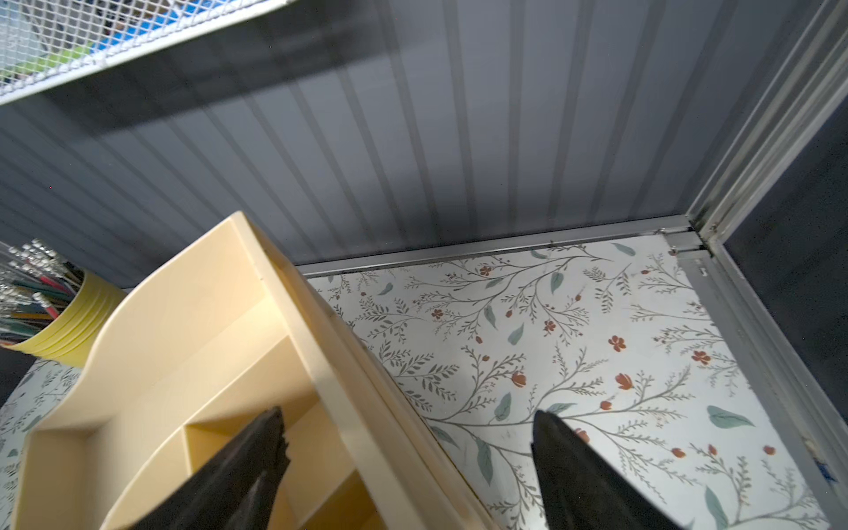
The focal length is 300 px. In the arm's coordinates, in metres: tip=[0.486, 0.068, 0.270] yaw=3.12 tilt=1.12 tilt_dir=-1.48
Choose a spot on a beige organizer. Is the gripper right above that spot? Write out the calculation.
Beige organizer: at (225, 341)
Where the gripper would land: (472, 478)
Gap right in the picture ≈ -0.131 m
Gap up in the picture ≈ 0.057 m
Picture right, in the arm's axes = (cos(yaw), sin(yaw)) = (cos(3.12), sin(3.12)) = (-1.000, 0.022)
Picture up, in the arm's axes = (-sin(yaw), cos(yaw)) = (-0.022, -1.000)
Move = gap right · picture right + gap up · picture up = -0.131 · (-1.000, 0.022) + 0.057 · (-0.022, -1.000) = (0.130, -0.060) m
New position = tip + move = (0.486, 0.068) + (0.130, -0.060) = (0.616, 0.008) m
Length of the move = √(0.130² + (-0.060)²) = 0.143 m
Lined up (within 0.02 m)? 0.143 ≥ 0.02, so no
